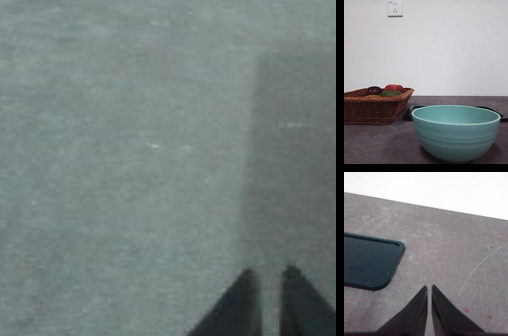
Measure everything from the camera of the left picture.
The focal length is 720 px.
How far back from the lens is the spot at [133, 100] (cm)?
Approximately 41.9 cm.
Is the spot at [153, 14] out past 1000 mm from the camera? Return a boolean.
False
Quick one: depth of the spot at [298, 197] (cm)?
Looks like 35.0 cm.
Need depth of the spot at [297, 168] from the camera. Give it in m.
Maybe 0.370 m.
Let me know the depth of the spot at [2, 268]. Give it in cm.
It's roughly 30.5 cm from the lens.
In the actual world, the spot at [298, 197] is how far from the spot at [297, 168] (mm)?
It's about 24 mm.
